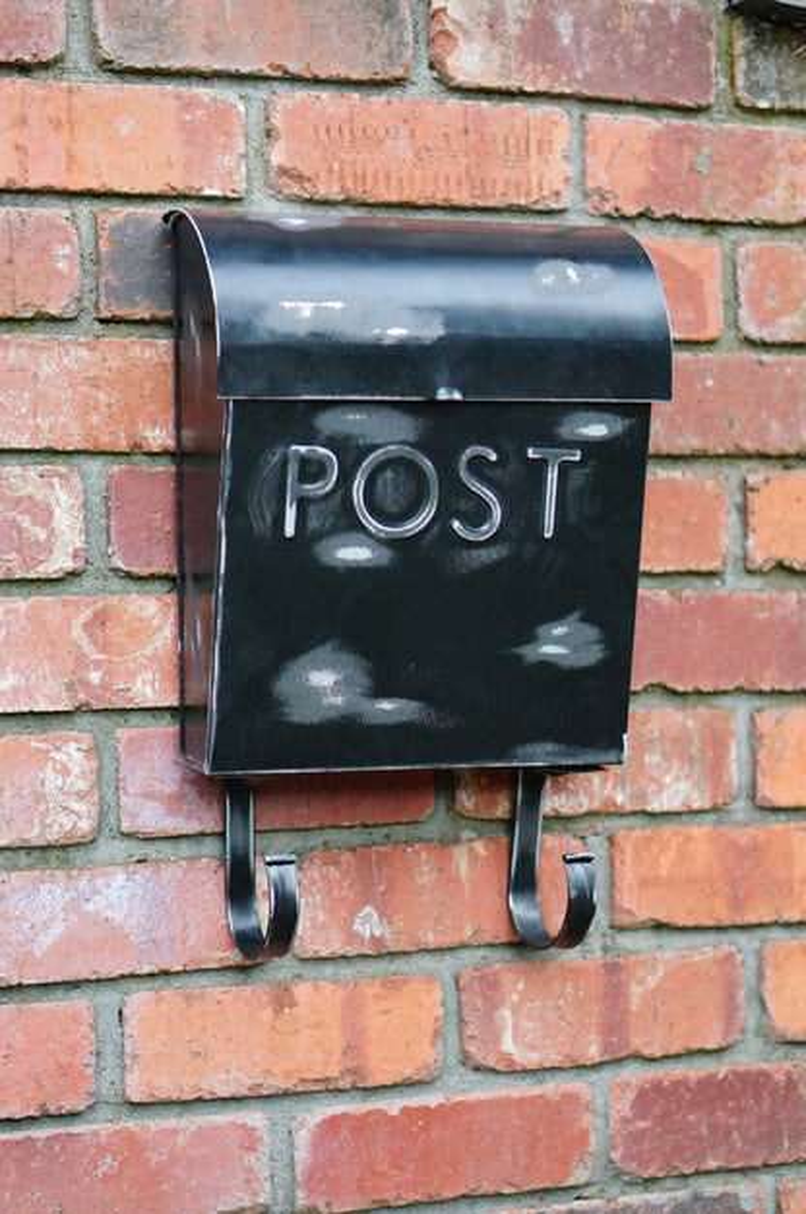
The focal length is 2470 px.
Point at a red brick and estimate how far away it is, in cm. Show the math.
Pixel: (283, 1038)
Edge pixels: (128, 1050), (438, 1027)
Size in pixels = sqrt((438 - 128)^2 + (1050 - 1027)^2) = 311 px
True size: about 18.9 cm
Depth = focal length * true size / size in pixels = 2470 * 18.9 / 311 = 150.1 cm
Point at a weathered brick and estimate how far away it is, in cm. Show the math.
Pixel: (278, 796)
Edge pixels: (123, 785), (433, 804)
Size in pixels = sqrt((433 - 123)^2 + (804 - 785)^2) = 311 px
True size: about 18.8 cm
Depth = focal length * true size / size in pixels = 2470 * 18.8 / 311 = 149.3 cm
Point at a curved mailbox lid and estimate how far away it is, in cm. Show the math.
Pixel: (429, 308)
Edge pixels: (181, 273), (669, 332)
Size in pixels = sqrt((669 - 181)^2 + (332 - 273)^2) = 492 px
True size: about 27.9 cm
Depth = focal length * true size / size in pixels = 2470 * 27.9 / 492 = 140.1 cm
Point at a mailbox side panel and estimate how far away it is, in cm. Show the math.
Pixel: (196, 486)
Edge pixels: (188, 223), (196, 765)
Size in pixels = sqrt((196 - 188)^2 + (765 - 223)^2) = 542 px
True size: about 31.5 cm
Depth = focal length * true size / size in pixels = 2470 * 31.5 / 542 = 143.6 cm
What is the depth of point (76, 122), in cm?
145.7
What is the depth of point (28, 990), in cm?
146.2
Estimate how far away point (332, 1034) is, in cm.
150.4
